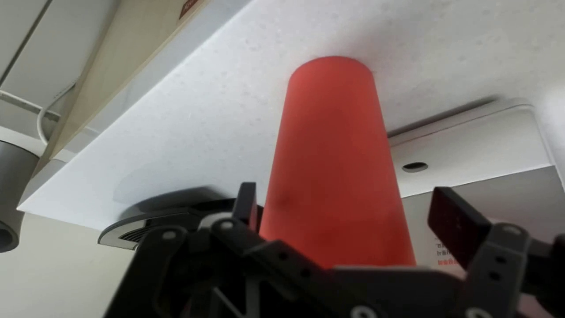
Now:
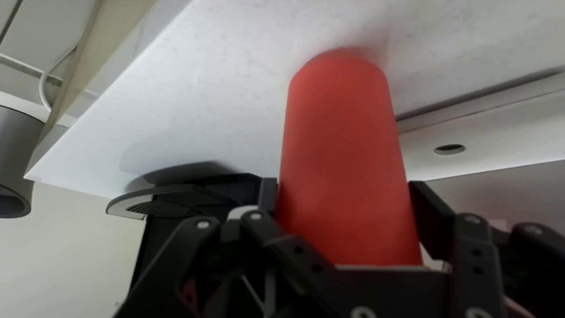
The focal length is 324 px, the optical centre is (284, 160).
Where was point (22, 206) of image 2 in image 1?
[10, 239]
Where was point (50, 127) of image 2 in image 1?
[46, 161]
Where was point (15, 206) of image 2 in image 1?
[3, 239]
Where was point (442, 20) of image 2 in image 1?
[397, 61]
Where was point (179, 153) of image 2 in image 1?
[175, 179]
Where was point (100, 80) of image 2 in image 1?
[109, 111]
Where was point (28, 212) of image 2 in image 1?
[16, 245]
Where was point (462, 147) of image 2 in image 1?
[425, 165]
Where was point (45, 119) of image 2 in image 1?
[40, 153]
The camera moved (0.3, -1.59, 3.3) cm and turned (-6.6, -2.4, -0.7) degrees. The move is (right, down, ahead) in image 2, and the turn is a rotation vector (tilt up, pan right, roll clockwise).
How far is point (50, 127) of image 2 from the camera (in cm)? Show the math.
Same point in image 1: (46, 161)
Lens distortion: small
With the camera's turn undone = (46, 161) rotated by (6.6, 2.4, 0.7) degrees = (65, 121)
Disparity in x = 65 - 50 = 15 px
Pixels from centre = 65 - 284 = -219 px
Depth = (focal length * move right - pixels from centre * move ahead) / disparity = (324 * 0.3 - (-219) * 3.3) / 15 = (97.2 - (-722.7)) / 15 = 819.9 / 15 = 54.7 cm
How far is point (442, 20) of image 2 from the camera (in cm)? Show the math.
Same point in image 1: (397, 61)
Lens distortion: small
With the camera's turn undone = (397, 61) rotated by (6.6, 2.4, 0.7) degrees = (419, 18)
Disparity in x = 419 - 442 = -23 px
Pixels from centre = 419 - 284 = 135 px
Depth = (focal length * move right - pixels from centre * move ahead) / disparity = (324 * 0.3 - 135 * 3.3) / (-23) = (97.2 - 445.5) / (-23) = -348.3 / (-23) = 15.1 cm
